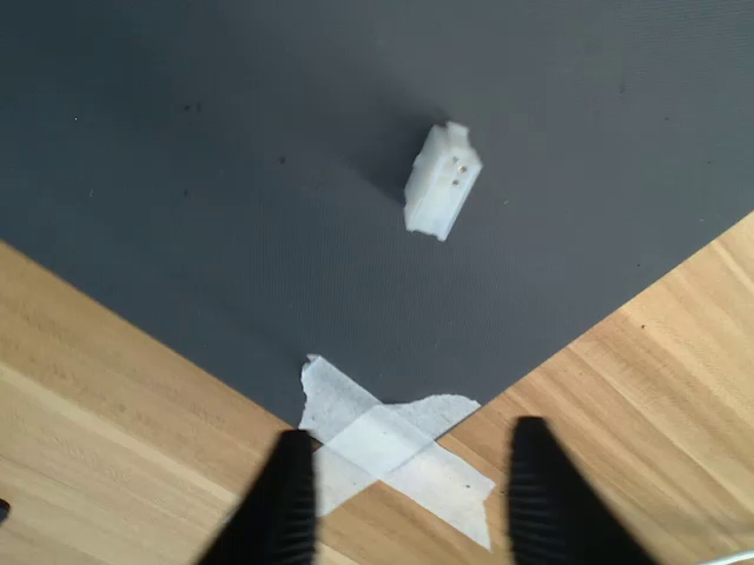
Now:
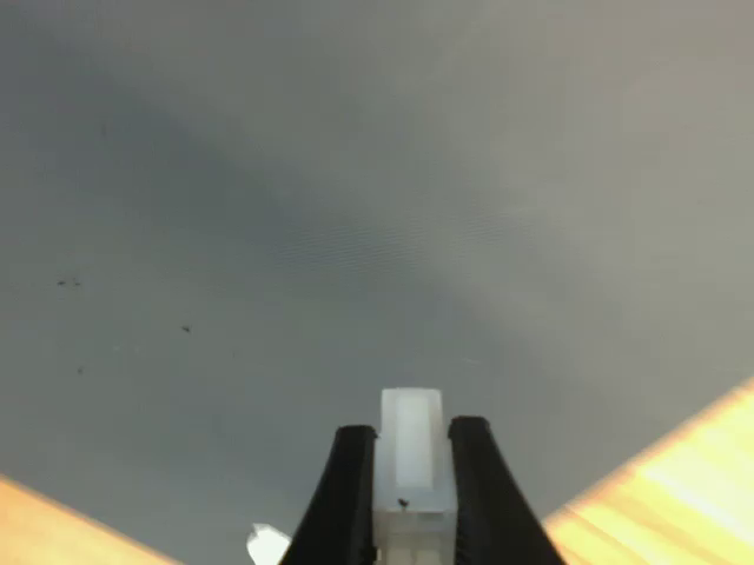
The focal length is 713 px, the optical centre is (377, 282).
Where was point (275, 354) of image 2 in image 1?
[350, 188]
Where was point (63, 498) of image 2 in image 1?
[146, 315]
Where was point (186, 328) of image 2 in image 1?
[282, 160]
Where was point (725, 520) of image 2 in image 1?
[677, 353]
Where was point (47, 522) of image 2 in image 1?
[127, 339]
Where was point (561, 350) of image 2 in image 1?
[574, 195]
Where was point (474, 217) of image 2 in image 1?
[526, 74]
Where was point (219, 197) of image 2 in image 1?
[331, 41]
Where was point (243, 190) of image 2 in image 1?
[351, 36]
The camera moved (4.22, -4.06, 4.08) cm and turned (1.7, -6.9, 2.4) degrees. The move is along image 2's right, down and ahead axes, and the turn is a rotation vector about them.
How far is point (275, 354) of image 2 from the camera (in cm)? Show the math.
Match in image 1: (350, 188)
Lens distortion: small
Corrected for the turn = (350, 188) rotated by (-1.7, 6.9, -2.4) degrees = (432, 209)
Parallax in x = 432 − 275 = 157 px
Pixels from centre = 432 − 377 = 55 px
Depth = (focal length × move right − pixels from centre × move ahead) / parallax = (713 × 4.22 − 55 × 4.08) / 157 = (3008.86 − 224.4) / 157 = 2784.46 / 157 = 17.7 cm
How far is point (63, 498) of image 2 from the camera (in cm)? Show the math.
Match in image 1: (146, 315)
Lens distortion: small
Corrected for the turn = (146, 315) rotated by (-1.7, 6.9, -2.4) degrees = (239, 343)
Parallax in x = 239 − 63 = 176 px
Pixels from centre = 239 − 377 = -138 px
Depth = (focal length × move right − pixels from centre × move ahead) / parallax = (713 × 4.22 − (-138) × 4.08) / 176 = (3008.86 − (-563.04)) / 176 = 3571.9 / 176 = 20.3 cm
